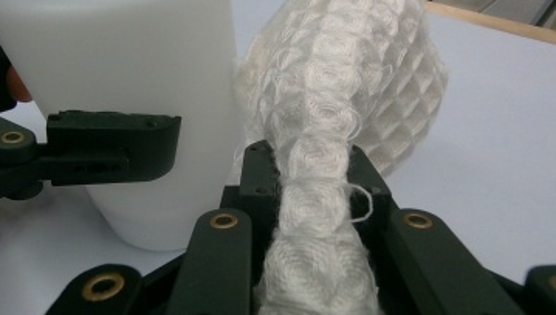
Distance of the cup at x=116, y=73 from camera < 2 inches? No
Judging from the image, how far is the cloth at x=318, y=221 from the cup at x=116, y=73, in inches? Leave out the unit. 3.5
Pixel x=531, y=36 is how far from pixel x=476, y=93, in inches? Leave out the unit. 7.5
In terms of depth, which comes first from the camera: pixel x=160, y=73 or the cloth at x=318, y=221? cloth at x=318, y=221
